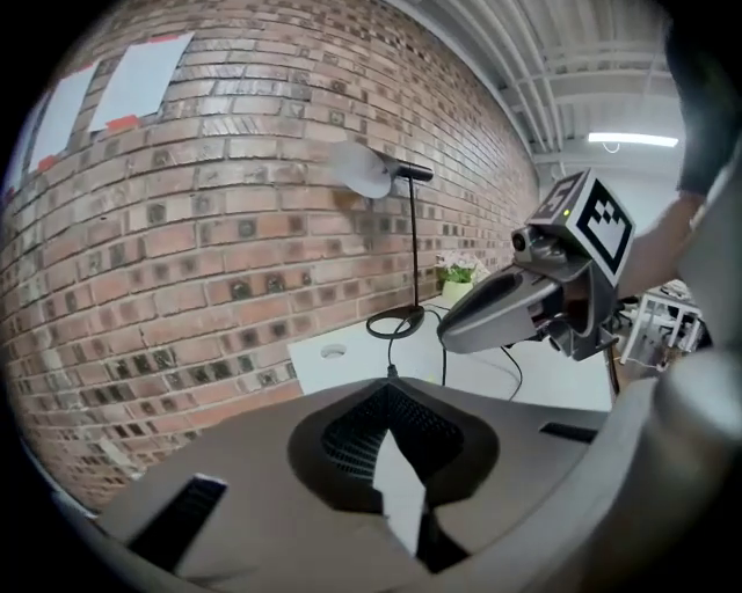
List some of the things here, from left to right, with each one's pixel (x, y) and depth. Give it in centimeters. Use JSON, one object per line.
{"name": "black desk lamp", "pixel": [370, 173], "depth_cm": 32.4}
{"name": "potted plant", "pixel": [459, 272], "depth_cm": 63.1}

